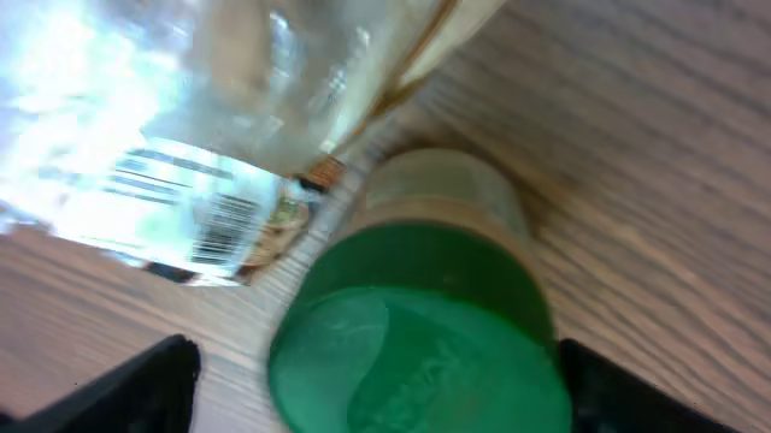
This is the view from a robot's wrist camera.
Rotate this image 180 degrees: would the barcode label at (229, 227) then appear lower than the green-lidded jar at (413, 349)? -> Yes.
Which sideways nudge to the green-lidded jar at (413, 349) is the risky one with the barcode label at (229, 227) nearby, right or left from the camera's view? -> Left.
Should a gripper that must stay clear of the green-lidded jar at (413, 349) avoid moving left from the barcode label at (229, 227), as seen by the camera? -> No.
